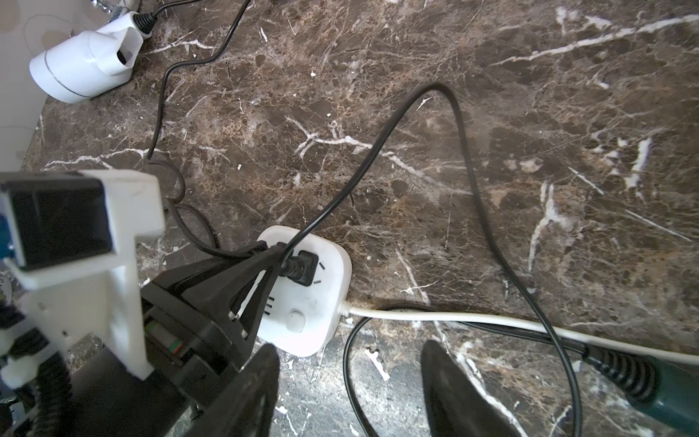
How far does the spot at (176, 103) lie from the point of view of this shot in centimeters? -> 35.5 cm
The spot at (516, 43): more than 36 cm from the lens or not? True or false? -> false
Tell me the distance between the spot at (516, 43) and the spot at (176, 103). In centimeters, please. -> 42.7 cm
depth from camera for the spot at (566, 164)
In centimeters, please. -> 20.1 cm
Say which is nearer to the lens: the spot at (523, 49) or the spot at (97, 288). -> the spot at (97, 288)
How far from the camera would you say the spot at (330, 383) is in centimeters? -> 22.9 cm
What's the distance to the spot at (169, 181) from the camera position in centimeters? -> 33.3 cm
